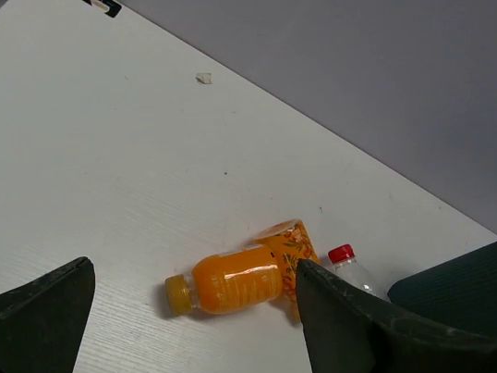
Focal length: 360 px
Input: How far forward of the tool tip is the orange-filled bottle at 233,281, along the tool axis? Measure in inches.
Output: 4.3 in
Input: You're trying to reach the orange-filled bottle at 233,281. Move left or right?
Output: right
